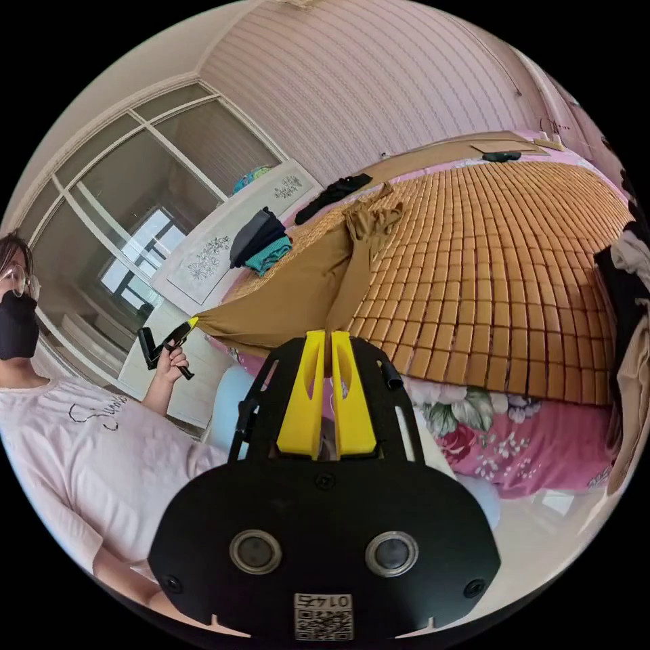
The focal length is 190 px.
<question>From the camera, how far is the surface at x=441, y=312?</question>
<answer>23.7 centimeters</answer>
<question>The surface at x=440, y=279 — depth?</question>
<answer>26.4 centimeters</answer>
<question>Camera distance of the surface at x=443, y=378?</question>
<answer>19.2 centimeters</answer>
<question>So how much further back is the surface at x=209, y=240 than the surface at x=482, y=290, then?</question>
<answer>96.4 centimeters</answer>
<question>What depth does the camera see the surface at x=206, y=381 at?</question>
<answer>137.4 centimeters</answer>
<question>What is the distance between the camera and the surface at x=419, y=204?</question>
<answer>43.4 centimeters</answer>
